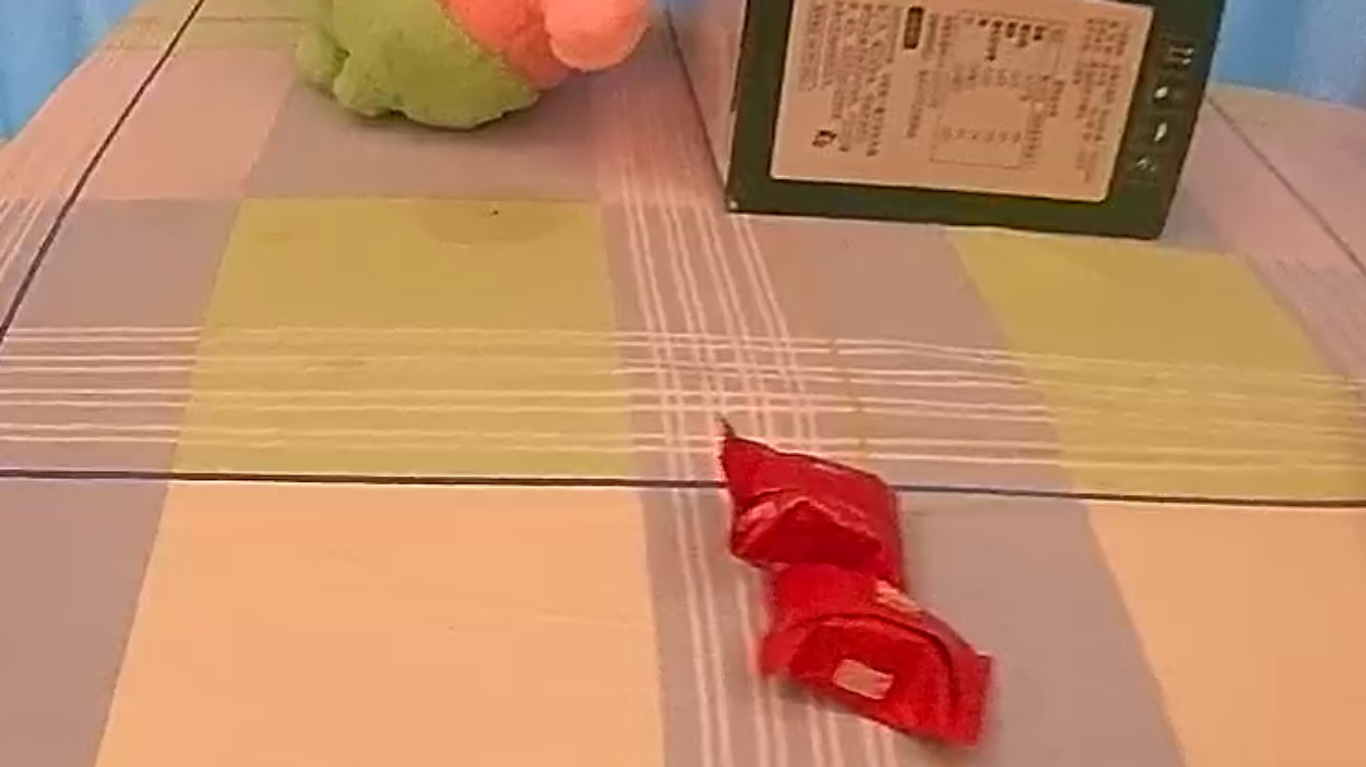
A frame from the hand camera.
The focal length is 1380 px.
Estimate depth: the green box. Give it in mm. No need to be exact. Reply in plain English.
In this image, the depth of the green box is roughly 526 mm.
Can u tell how long the red candy at (847, 638) is
Give it in mm. No need to be exact. Reply in plain English.
The length of the red candy at (847, 638) is about 64 mm.
Can the hand, opened 20 mm, get around the red candy at (847, 638)?
No.
Estimate the true distance between the green box at (991, 54) and the red candy at (847, 638). Give it in mm. No need to be exact. Reply in plain English.
A straight line from the green box at (991, 54) to the red candy at (847, 638) would be 290 mm long.
depth of the red candy at (847, 638)
Give it in mm. No need to be exact. Reply in plain English.
The depth at the red candy at (847, 638) is 360 mm.
